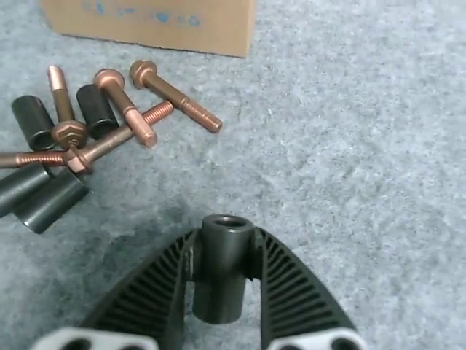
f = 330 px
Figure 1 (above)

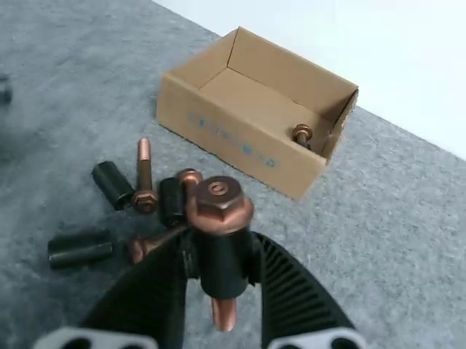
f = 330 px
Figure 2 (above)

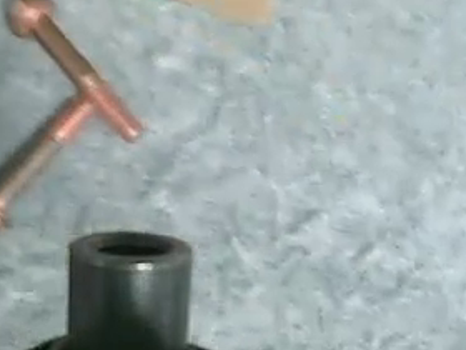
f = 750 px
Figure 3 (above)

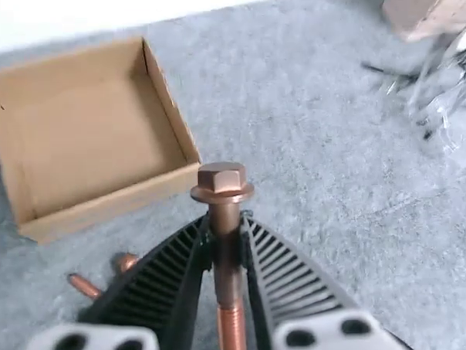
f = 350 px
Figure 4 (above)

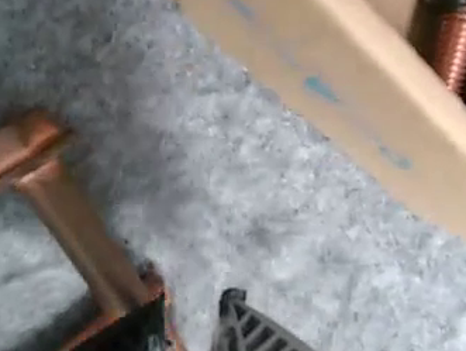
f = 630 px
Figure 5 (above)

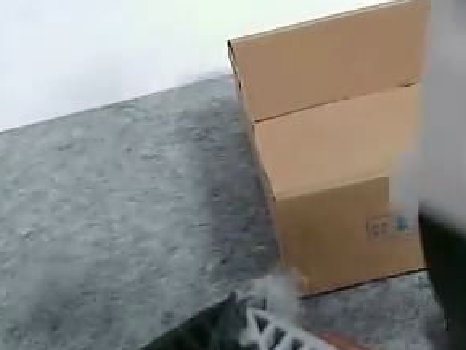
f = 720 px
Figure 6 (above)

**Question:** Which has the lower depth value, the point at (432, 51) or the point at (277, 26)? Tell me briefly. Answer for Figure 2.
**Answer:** Looks like the point at (432, 51).

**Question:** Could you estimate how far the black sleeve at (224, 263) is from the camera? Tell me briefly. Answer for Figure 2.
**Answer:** 10.6 cm or so.

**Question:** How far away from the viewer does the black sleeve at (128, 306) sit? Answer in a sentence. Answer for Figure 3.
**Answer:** It's about 10.2 cm away.

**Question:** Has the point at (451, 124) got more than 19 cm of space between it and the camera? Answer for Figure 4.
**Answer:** Yes.

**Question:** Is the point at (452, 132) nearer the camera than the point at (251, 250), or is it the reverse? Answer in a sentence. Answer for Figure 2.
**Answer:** The point at (251, 250) sits closer.

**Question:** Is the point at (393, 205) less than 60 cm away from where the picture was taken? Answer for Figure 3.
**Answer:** Yes.

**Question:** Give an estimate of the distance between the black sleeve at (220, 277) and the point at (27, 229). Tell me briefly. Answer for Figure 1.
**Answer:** Looks like 12.2 cm.

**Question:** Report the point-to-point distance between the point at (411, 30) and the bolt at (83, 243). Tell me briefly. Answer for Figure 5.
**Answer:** Straight line: 9.0 cm.

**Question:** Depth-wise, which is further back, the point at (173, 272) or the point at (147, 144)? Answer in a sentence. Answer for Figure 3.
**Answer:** That would be the point at (147, 144).

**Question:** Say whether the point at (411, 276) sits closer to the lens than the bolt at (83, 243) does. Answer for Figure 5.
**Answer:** No.

